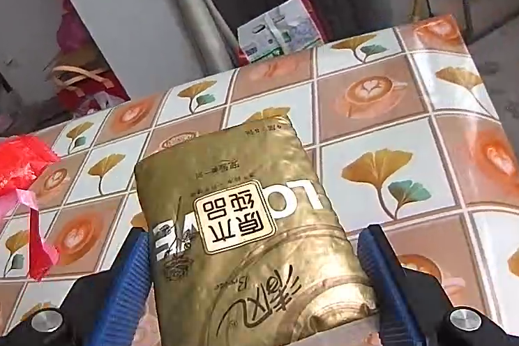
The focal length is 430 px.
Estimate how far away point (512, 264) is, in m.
0.206
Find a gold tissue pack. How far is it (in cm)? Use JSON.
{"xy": [251, 253], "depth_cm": 10.1}
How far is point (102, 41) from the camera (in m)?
1.204
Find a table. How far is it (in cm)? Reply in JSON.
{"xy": [425, 176], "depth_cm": 27.4}
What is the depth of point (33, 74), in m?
2.119
